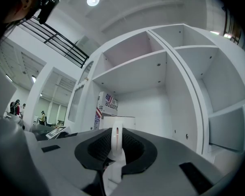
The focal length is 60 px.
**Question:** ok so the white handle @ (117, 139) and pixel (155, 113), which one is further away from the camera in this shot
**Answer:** Pixel (155, 113).

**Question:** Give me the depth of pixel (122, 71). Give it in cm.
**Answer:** About 27.7 cm.

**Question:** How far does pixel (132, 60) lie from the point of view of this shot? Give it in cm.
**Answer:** About 22.2 cm.

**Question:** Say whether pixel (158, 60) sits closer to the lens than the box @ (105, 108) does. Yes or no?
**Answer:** Yes.

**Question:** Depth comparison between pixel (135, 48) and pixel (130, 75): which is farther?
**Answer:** Pixel (135, 48).

